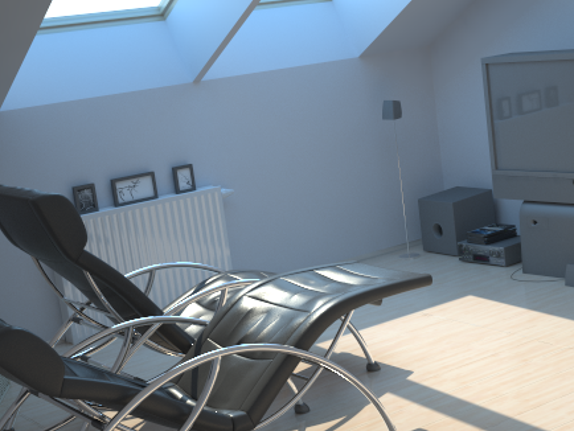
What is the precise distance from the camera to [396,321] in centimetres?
703

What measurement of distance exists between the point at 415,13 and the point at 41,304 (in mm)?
3253

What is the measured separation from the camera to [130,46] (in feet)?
25.9

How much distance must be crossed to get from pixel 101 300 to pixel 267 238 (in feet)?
10.1

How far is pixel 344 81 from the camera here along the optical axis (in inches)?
339

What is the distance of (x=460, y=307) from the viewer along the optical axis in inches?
282

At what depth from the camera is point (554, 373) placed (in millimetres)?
5718

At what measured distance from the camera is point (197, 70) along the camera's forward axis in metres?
7.86

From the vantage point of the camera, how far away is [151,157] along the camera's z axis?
7.84 metres

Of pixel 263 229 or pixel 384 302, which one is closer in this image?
pixel 384 302

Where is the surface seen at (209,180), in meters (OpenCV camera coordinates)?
(-0.52, -0.24, 8.08)

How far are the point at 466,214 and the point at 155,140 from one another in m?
2.33

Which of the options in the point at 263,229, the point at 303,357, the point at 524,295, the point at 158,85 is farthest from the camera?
the point at 263,229

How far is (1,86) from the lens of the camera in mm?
6967

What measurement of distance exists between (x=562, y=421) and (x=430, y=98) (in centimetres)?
439

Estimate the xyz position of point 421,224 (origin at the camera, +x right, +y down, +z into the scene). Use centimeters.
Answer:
(101, 6, 879)

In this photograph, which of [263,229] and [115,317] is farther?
[263,229]

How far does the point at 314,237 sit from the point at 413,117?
1267mm

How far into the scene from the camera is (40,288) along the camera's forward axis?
7.49 m

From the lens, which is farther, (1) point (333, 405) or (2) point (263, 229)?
(2) point (263, 229)

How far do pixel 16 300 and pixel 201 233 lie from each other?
4.22 ft

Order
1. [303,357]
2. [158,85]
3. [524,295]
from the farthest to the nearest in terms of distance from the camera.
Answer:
[158,85], [524,295], [303,357]

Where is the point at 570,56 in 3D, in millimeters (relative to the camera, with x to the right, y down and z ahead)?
(1749, -984, 7158)
